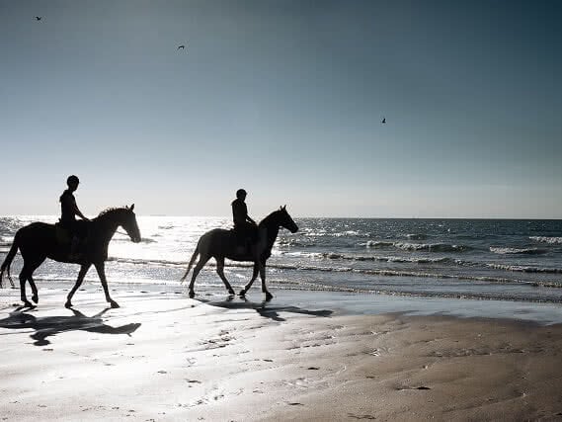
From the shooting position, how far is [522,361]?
580cm

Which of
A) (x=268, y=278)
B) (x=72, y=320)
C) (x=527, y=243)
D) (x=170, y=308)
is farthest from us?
(x=527, y=243)

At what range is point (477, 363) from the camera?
18.6 ft

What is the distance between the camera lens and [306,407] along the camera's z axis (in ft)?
13.1

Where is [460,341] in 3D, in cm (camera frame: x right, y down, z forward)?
(262, 190, 700)

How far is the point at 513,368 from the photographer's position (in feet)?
17.8

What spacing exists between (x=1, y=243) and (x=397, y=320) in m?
46.3

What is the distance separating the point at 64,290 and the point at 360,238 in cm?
5287

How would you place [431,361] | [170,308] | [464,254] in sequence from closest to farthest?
[431,361]
[170,308]
[464,254]

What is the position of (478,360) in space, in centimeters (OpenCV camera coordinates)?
(239, 181, 582)

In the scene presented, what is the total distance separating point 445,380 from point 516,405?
0.82m

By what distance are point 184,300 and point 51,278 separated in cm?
899

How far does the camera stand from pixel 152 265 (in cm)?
2555

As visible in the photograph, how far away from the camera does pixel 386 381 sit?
4.79 m

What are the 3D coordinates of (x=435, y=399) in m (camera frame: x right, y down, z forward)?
(1.36, 1.66, 4.24)

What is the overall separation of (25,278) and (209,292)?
5.26m

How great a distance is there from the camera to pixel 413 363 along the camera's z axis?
222 inches

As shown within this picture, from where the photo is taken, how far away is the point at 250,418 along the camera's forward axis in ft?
12.2

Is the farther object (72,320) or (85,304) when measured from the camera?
(85,304)

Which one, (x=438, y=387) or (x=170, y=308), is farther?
(x=170, y=308)

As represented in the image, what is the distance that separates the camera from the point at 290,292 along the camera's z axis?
1501 cm

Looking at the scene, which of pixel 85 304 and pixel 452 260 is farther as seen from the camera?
pixel 452 260

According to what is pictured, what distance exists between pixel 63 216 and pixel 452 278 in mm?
15920
